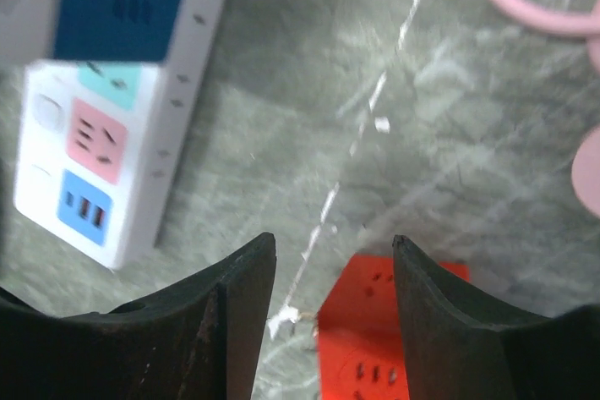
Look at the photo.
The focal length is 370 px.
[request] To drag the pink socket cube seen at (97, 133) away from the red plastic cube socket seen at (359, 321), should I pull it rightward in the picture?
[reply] no
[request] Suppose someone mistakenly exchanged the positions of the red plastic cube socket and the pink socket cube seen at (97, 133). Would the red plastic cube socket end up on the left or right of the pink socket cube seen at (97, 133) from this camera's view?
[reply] left
